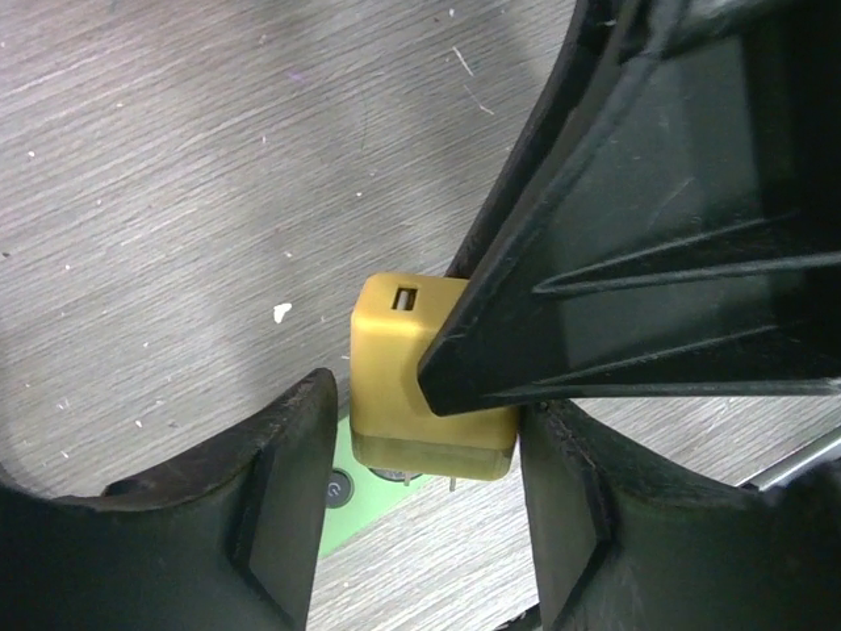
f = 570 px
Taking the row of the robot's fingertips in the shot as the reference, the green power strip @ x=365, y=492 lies below it.
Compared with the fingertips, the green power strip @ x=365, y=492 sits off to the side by 2.7 cm left.
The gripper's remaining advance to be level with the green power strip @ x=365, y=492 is 1.9 cm.
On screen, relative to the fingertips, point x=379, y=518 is lower.
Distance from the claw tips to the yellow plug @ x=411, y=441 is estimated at 1.7 cm.
